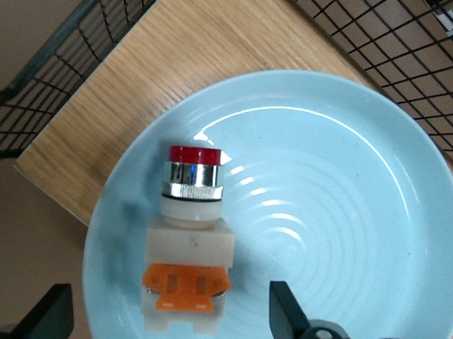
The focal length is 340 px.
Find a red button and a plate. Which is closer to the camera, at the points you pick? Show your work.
Red button: pixel (180, 153), depth ≈ 14.1 cm
Plate: pixel (343, 209), depth ≈ 17.2 cm
Compare the depths: 14.1 < 17.2
Answer: red button
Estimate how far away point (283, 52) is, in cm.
16.8
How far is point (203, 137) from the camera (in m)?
0.157
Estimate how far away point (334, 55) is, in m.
0.170
